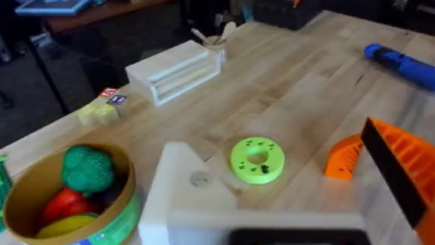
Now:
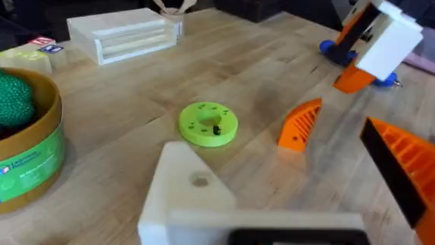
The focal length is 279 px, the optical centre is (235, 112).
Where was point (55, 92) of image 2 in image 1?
[128, 160]
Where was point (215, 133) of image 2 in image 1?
[264, 171]
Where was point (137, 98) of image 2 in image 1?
[192, 138]
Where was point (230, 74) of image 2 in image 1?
[274, 99]
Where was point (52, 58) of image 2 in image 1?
[118, 108]
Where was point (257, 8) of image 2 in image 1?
[296, 16]
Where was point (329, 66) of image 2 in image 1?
[376, 73]
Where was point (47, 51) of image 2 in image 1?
[114, 103]
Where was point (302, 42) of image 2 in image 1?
[345, 47]
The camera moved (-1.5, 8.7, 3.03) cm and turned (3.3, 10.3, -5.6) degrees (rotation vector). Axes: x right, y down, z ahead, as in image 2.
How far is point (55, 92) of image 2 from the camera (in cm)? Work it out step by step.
Match in image 1: (128, 160)
Lens distortion: small
Corrected for the turn = (128, 160) rotated by (-3.3, -10.3, 5.6) degrees = (58, 168)
Parallax in y = 168 - 92 = 76 px
Pixels from centre = 168 - 112 = 56 px
Depth = (focal length * move down - pixels from centre * move ahead) / parallax = (279 * 8.7 - 56 * 3.03) / 76 = (2427.3 - 169.68) / 76 = 2257.62 / 76 = 29.7 cm
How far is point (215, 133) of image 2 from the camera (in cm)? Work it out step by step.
Match in image 1: (264, 171)
Lens distortion: small
Corrected for the turn = (264, 171) rotated by (-3.3, -10.3, 5.6) degrees = (207, 188)
Parallax in y = 188 - 133 = 55 px
Pixels from centre = 188 - 112 = 76 px
Depth = (focal length * move down - pixels from centre * move ahead) / parallax = (279 * 8.7 - 76 * 3.03) / 55 = (2427.3 - 230.28) / 55 = 2197.02 / 55 = 39.9 cm
